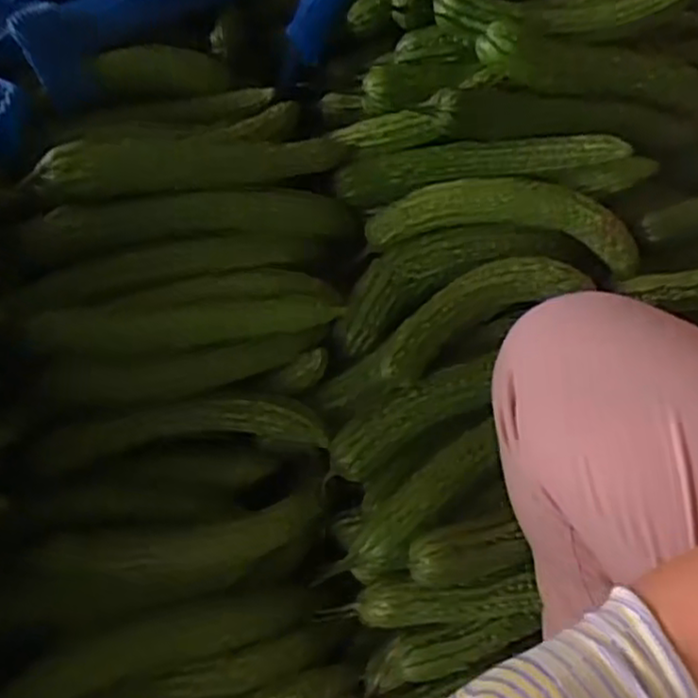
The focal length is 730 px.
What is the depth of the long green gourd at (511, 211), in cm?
66.7
